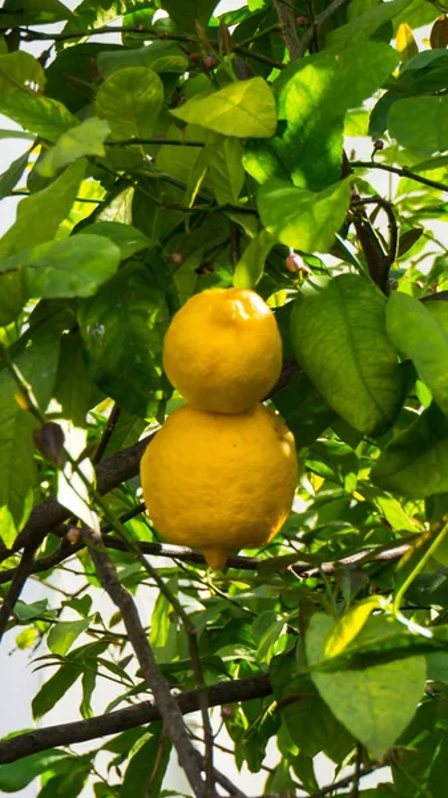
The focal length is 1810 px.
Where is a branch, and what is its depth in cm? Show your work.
Position in the image: (105, 31)
Endpoints: (20, 33), (196, 37)
Apparent size = √((196 − 20)² + (37 − 33)²) = 176 px
Physical size ≈ 11.6 cm
Depth = focal length × physical size ÷ apparent size = 1810 × 11.6 ÷ 176 = 119.3 cm
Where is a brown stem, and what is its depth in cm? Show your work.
Position in the image: (394, 241)
Endpoints: (376, 194), (387, 293)
Apparent size = √((387 − 376)² + (293 − 194)²) = 100 px
Physical size ≈ 6.1 cm
Depth = focal length × physical size ÷ apparent size = 1810 × 6.1 ÷ 100 = 110.4 cm
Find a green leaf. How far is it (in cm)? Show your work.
Position in the image: (350, 351)
Endpoints: (326, 286), (379, 431)
Apparent size = √((379 − 326)² + (431 − 286)²) = 154 px
Physical size ≈ 7.8 cm
Depth = focal length × physical size ÷ apparent size = 1810 × 7.8 ÷ 154 = 91.7 cm
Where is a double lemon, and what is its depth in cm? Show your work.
Position in the image: (221, 430)
Endpoints: (216, 565), (226, 289)
Apparent size = √((226 − 216)² + (565 − 289)²) = 276 px
Physical size ≈ 14.2 cm
Depth = focal length × physical size ÷ apparent size = 1810 × 14.2 ÷ 276 = 93.1 cm
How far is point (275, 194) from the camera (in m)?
0.916
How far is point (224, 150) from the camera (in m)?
0.981
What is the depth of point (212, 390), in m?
0.906
